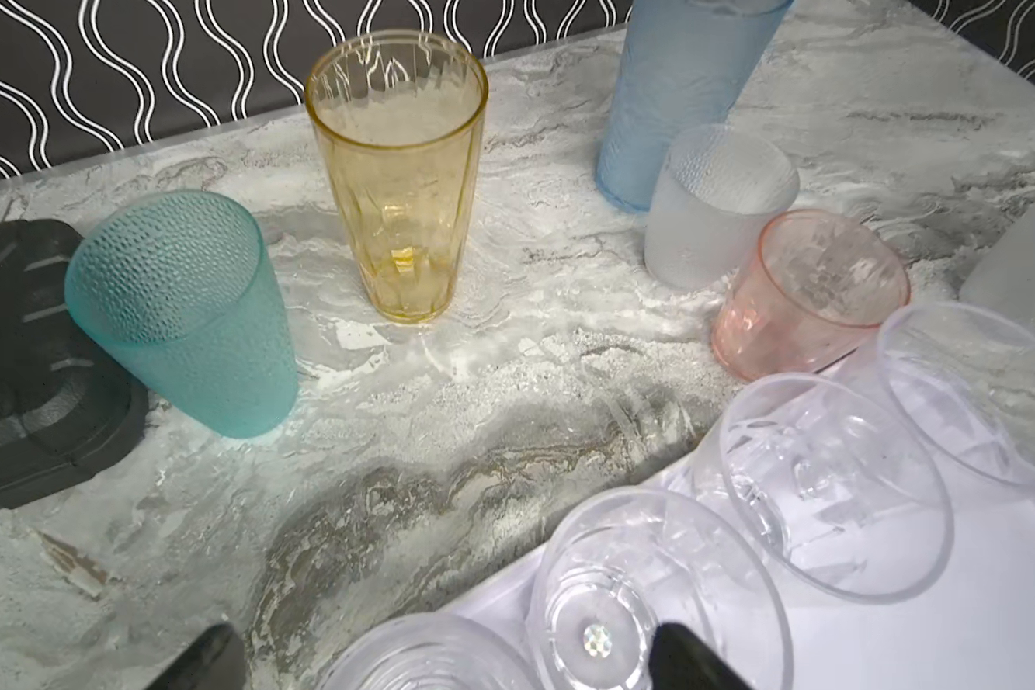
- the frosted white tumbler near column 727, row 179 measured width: 6.1 cm
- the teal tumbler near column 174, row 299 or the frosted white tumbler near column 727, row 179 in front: The teal tumbler
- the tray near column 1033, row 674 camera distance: 24.3 cm
